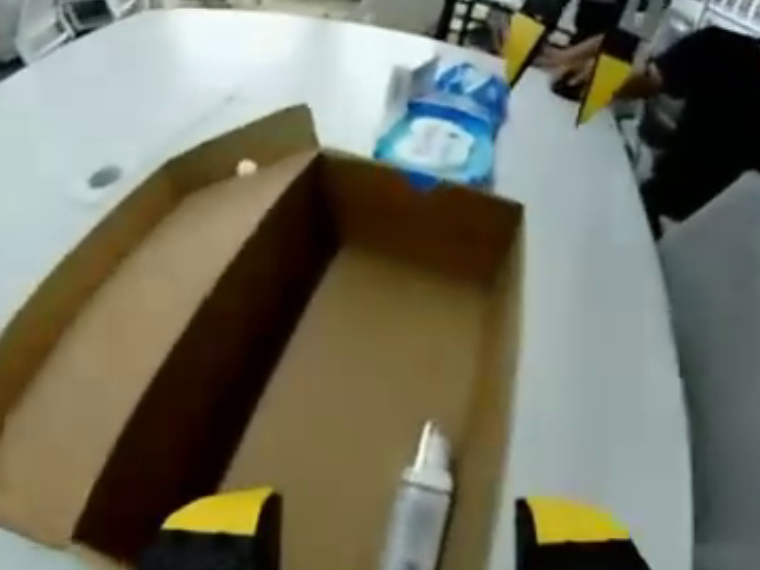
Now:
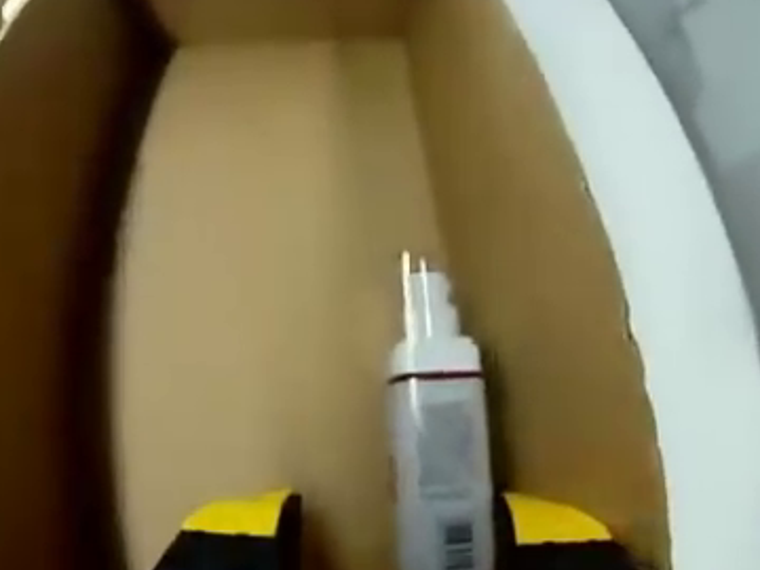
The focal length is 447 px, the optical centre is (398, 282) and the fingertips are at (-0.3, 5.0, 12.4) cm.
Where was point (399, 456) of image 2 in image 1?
[393, 525]
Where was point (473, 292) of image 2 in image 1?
[470, 452]
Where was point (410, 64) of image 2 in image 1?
[485, 308]
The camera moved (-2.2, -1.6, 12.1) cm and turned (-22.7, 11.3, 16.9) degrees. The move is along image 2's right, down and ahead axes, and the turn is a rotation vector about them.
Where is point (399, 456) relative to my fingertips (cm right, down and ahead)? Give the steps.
Same point in image 1: (393, 525)
Lens distortion: too large to triangulate
Depth by eye ≈ 10.3 cm
Right of the camera ≈ 0.0 cm
Down from the camera ≈ 4.2 cm
From the fingertips = (right, down, depth) − fingertips = (0.0, 4.2, 10.3) − (-0.3, 5.0, 12.4) = (0.3, -0.8, -2.1) cm
If I closed now, would that point be between the fingertips? yes
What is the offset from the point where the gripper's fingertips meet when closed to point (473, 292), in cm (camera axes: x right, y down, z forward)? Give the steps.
Same point in image 1: (470, 452)
Lens distortion: too large to triangulate
Depth by eye ≈ 15.0 cm
Right of the camera = (x − centre x) × depth ÷ focal length = (473 − 398) × 15.0 ÷ 447 = 2.5 cm
Down from the camera = (y − centre y) × depth ÷ focal length = (292 − 282) × 15.0 ÷ 447 = 0.3 cm
From the fingertips = (right, down, depth) − fingertips = (2.5, 0.3, 15.0) − (-0.3, 5.0, 12.4) = (2.8, -4.7, 2.6) cm
If I closed now, would that point be between the fingertips? no
